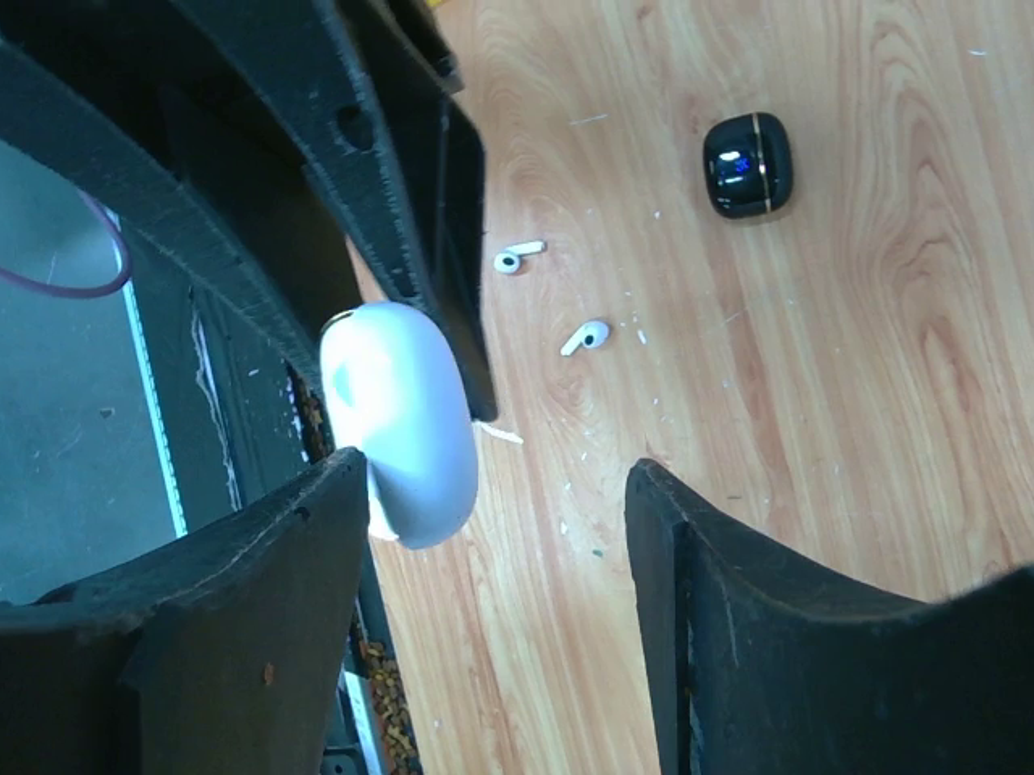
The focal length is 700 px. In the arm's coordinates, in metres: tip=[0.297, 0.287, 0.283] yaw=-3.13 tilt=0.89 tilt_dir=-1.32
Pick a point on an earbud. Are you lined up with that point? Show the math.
Earbud: at (588, 338)
Going straight down, the gripper lands at: (645, 403)
Error right in the image ≈ -0.033 m
Error up in the image ≈ 0.038 m
Image right, in the arm's axes = (cos(yaw), sin(yaw)) = (cos(-3.13), sin(-3.13)) = (-1.000, -0.012)
Image up, in the arm's axes = (-sin(yaw), cos(yaw)) = (0.012, -1.000)
Move = error right * image right + error up * image up = -0.033 * (-1.000, -0.012) + 0.038 * (0.012, -1.000) = (0.033, -0.038) m
Target = tip + move = (0.297, 0.287) + (0.033, -0.038) = (0.330, 0.249) m
Distance to move = sqrt(0.033^2 + (-0.038)^2) = 0.050 m
Lined up (within 0.02 m)? 0.050 >= 0.02, so no
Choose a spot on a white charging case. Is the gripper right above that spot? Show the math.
White charging case: at (390, 370)
Going straight down, the gripper lands at: (645, 403)
Error right in the image ≈ -0.017 m
Error up in the image ≈ 0.021 m
Image right, in the arm's axes = (cos(yaw), sin(yaw)) = (cos(-3.13), sin(-3.13)) = (-1.000, -0.012)
Image up, in the arm's axes = (-sin(yaw), cos(yaw)) = (0.012, -1.000)
Move = error right * image right + error up * image up = -0.017 * (-1.000, -0.012) + 0.021 * (0.012, -1.000) = (0.017, -0.021) m
Target = tip + move = (0.297, 0.287) + (0.017, -0.021) = (0.314, 0.266) m
Distance to move = sqrt(0.017^2 + (-0.021)^2) = 0.027 m
Lined up (within 0.02 m)? 0.027 >= 0.02, so no
